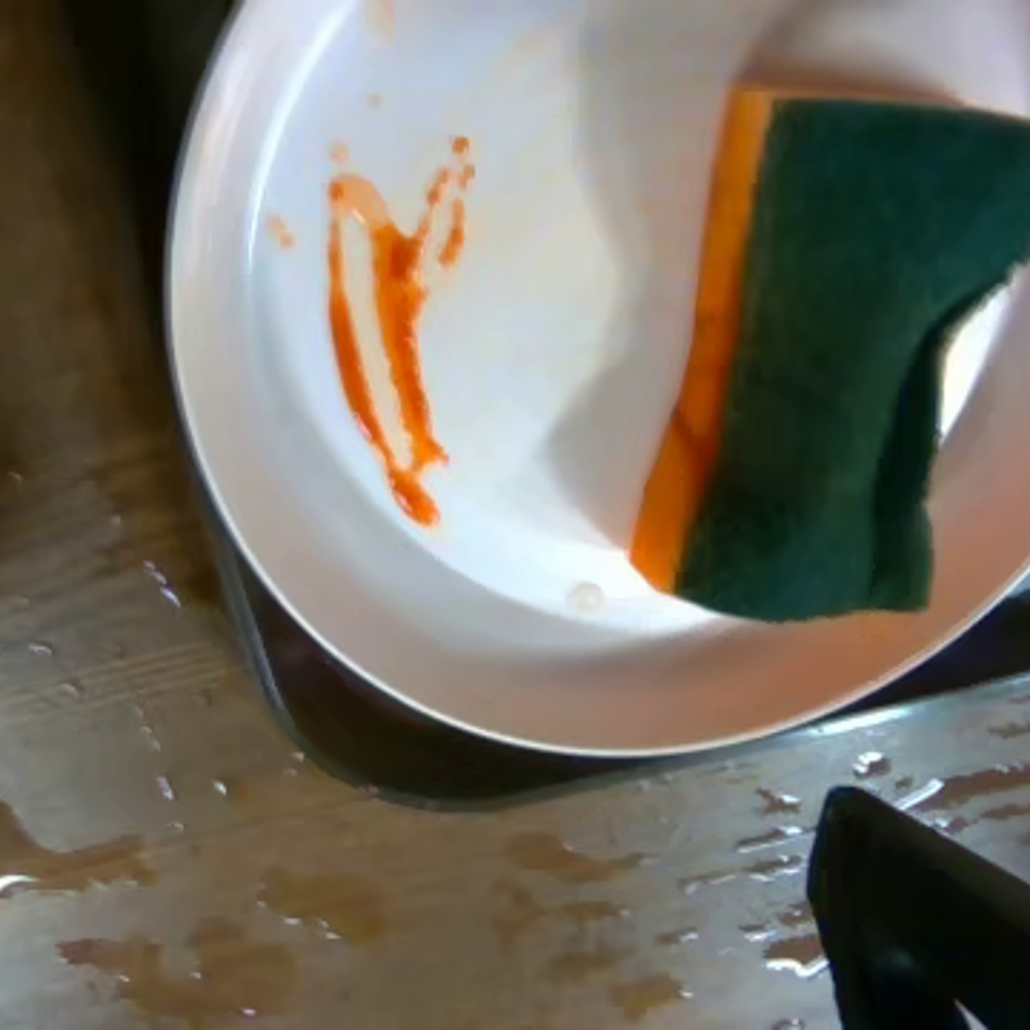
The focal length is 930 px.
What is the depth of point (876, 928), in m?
0.083
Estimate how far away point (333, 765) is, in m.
0.214
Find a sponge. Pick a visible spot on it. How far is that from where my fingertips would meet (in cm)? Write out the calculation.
Where the fingertips would meet: pixel (387, 846), depth ≈ 9.5 cm
Sponge: pixel (854, 356), depth ≈ 16.9 cm
Forward = object depth - fingertip depth = 16.9 - 9.5 = 7.4 cm
Right of the fingertips ≈ 8.5 cm
Down from the fingertips ≈ -6.3 cm
Distance = √(forward² + right² + down²) = √(7.4² + 8.5² + (-6.3)²) = 12.9 cm
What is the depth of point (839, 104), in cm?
15.6
